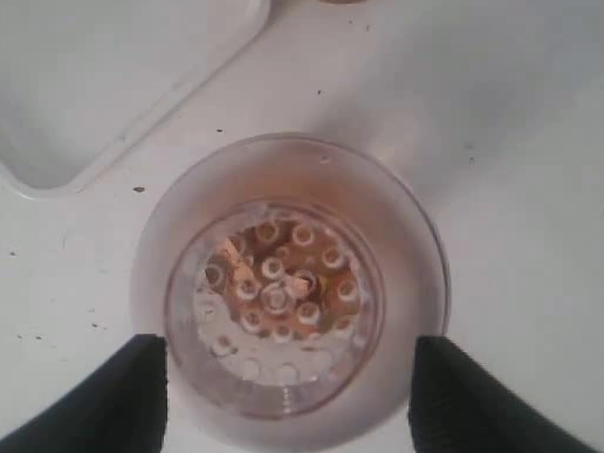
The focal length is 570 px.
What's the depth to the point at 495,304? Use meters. 0.315m
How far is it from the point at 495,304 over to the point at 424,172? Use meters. 0.081m
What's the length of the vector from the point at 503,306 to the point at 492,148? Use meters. 0.084m
